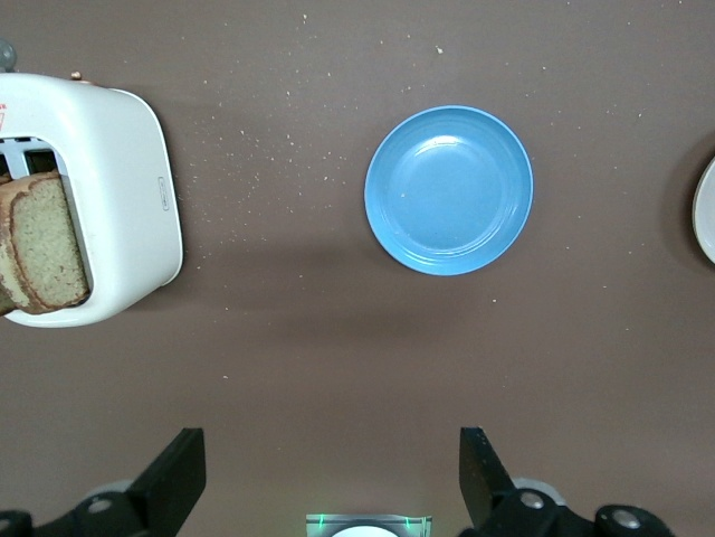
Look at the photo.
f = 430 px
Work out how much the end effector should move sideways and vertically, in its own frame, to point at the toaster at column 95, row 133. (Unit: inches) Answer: Left by 8.6 inches; up by 6.4 inches.
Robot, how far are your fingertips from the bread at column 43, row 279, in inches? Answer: 11.8 inches.
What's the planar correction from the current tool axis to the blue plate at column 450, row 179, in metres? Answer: Right by 0.117 metres; up by 0.143 metres.
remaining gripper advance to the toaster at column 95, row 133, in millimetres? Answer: 221 millimetres.
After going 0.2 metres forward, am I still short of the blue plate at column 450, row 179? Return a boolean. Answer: True
